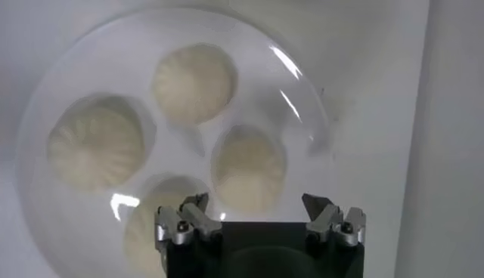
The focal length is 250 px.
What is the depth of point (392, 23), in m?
0.33
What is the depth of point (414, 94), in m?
0.33
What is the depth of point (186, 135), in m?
0.27
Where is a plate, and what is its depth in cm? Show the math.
Position in the image: (76, 218)
Endpoints: (17, 184), (312, 86)
Apparent size = sqrt((312 - 17)^2 + (184 - 86)^2) = 311 px
Physical size: about 32.2 cm
Depth = focal length * physical size / apparent size = 250 * 32.2 / 311 = 25.9 cm
